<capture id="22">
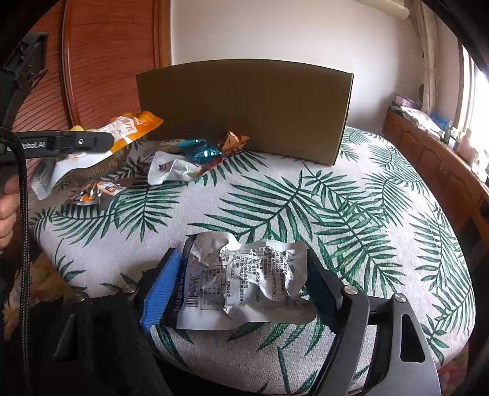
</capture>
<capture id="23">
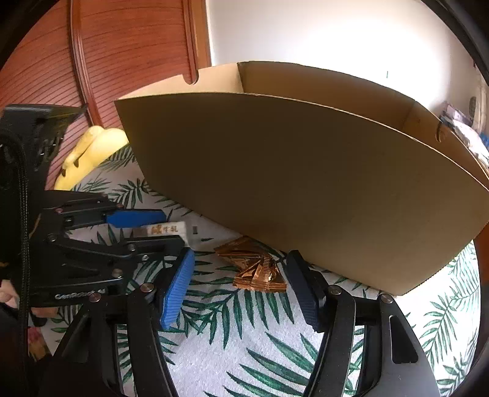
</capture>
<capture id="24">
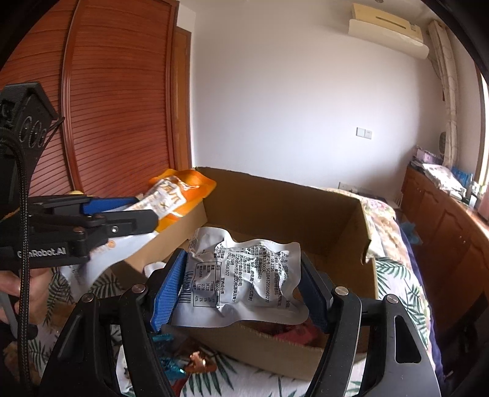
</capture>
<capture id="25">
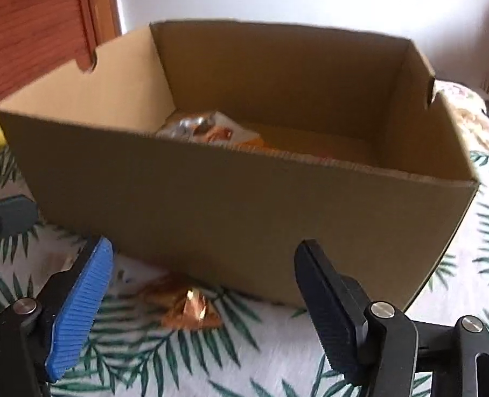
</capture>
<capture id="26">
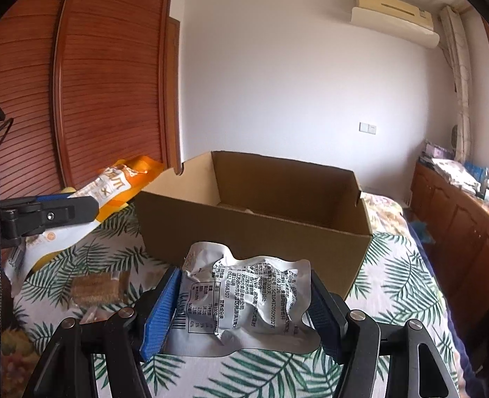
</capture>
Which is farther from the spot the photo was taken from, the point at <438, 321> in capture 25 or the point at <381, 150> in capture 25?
The point at <381, 150> in capture 25
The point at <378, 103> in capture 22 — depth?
142.2 cm
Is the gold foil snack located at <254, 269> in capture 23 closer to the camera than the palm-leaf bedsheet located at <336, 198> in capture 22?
Yes
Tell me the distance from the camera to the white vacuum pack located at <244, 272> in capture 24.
9.2 cm
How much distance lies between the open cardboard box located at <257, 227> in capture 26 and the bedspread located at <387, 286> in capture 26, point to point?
23.7 cm
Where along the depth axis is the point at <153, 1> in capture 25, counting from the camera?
182.9 cm
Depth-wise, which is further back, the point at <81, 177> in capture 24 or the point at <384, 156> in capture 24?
The point at <384, 156> in capture 24
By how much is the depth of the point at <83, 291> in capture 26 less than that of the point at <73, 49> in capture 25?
78.5 cm
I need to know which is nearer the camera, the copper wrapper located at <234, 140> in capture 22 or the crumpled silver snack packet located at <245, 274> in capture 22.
The crumpled silver snack packet
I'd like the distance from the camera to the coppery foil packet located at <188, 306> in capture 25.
18.6 cm
